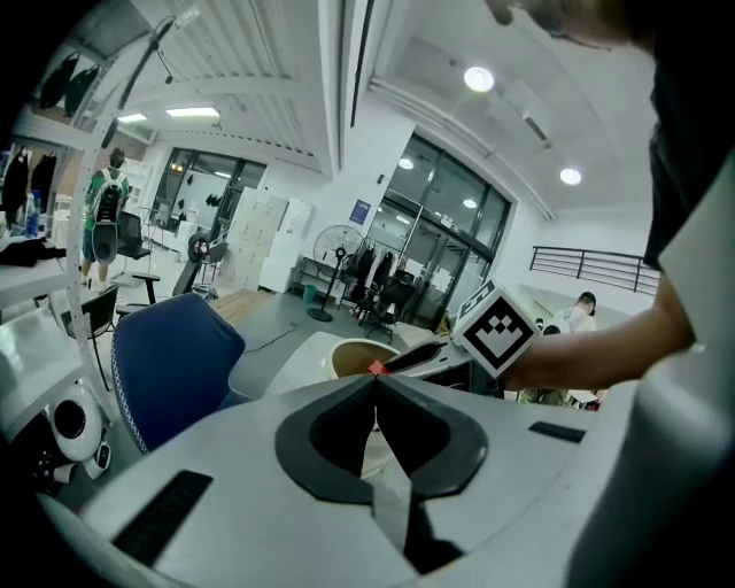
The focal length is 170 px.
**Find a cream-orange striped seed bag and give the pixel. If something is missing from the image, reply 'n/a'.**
n/a

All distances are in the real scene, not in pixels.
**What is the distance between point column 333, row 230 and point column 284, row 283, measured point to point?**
about 4.5 feet

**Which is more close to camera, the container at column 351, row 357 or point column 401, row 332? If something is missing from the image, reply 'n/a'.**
the container at column 351, row 357

